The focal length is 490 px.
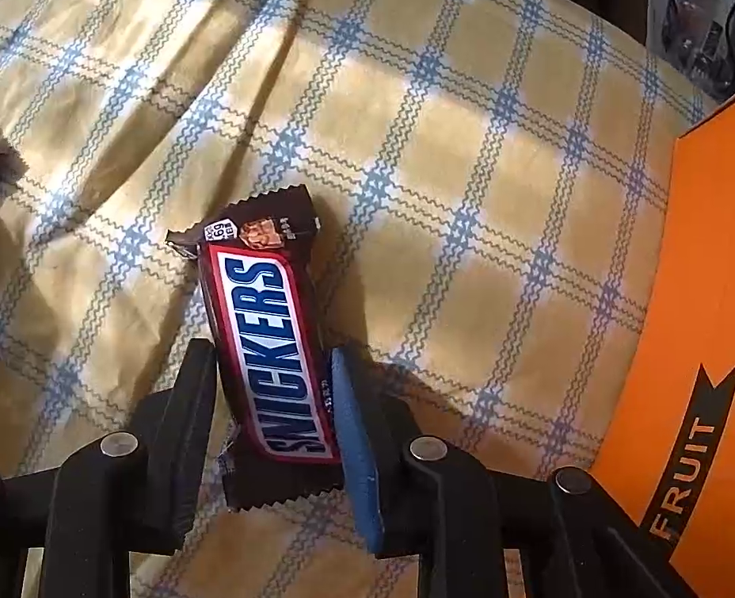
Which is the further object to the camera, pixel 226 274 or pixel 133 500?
pixel 226 274

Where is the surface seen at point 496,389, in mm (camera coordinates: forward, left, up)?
(142, -39, -28)

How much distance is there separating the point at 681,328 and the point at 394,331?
9.1 cm

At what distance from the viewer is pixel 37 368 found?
0.119m

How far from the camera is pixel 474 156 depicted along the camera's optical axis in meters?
0.147

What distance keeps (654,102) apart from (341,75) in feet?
0.421

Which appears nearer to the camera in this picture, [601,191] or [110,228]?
[110,228]

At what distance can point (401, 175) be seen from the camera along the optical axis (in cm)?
14.3

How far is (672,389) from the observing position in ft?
0.399

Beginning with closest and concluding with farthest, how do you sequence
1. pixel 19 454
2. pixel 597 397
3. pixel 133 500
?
1. pixel 133 500
2. pixel 19 454
3. pixel 597 397

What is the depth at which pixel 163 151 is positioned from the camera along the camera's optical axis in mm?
131

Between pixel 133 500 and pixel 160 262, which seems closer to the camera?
pixel 133 500

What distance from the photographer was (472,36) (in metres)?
0.151

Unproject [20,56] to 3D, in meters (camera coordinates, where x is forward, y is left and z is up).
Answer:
(0.124, 0.121, 0.084)

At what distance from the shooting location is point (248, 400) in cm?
11.3

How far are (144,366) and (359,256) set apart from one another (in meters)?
0.068

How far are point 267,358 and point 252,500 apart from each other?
0.036 metres

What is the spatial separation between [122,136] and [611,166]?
16.6cm

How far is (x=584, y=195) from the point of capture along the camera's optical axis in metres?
0.152

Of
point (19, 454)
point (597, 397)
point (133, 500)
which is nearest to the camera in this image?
point (133, 500)

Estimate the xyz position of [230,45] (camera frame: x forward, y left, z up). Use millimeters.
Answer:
(136, 42, 81)

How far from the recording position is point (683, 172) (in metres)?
0.153

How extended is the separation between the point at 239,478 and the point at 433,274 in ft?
0.253
